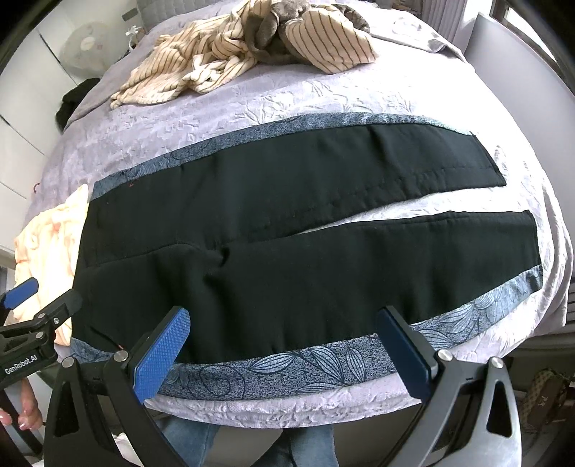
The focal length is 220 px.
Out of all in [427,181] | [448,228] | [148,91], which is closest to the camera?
[448,228]

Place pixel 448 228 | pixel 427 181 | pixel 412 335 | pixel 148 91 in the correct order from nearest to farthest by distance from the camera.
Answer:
pixel 412 335 → pixel 448 228 → pixel 427 181 → pixel 148 91

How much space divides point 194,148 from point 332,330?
0.34 m

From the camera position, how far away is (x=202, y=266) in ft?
0.73

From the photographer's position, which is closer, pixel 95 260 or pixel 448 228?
pixel 448 228

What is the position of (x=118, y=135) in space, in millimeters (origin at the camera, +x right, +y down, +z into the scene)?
(-415, -278, 389)

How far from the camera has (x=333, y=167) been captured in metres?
0.29

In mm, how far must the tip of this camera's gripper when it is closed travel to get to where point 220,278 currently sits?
112

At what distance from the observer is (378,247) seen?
22.6 cm

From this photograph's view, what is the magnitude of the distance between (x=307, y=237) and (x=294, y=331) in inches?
3.97

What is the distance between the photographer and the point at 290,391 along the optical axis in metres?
0.20

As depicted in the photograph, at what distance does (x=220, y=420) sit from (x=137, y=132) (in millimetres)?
573

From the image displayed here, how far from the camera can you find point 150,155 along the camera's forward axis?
0.34 meters

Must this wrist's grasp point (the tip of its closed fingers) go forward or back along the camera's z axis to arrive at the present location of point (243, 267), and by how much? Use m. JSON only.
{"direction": "forward", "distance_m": 0.091}

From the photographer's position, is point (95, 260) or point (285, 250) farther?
point (95, 260)

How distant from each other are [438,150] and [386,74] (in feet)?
0.81

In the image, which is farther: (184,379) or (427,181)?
(427,181)

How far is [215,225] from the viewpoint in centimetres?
27.5

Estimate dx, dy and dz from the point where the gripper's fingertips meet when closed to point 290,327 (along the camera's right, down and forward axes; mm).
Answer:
(6, 49, 91)

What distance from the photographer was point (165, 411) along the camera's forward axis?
0.23 metres

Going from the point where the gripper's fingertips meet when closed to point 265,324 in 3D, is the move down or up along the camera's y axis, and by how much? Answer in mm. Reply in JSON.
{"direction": "down", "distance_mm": 45}

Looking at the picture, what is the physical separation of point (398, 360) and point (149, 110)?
63.3 centimetres

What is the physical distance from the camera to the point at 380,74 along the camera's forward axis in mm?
350

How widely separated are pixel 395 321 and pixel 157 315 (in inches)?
10.36

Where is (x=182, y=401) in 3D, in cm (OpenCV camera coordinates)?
(-13.3, 20.7, 21.6)

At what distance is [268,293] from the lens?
0.22m

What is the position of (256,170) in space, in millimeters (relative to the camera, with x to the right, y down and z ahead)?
(-37, -106, 298)
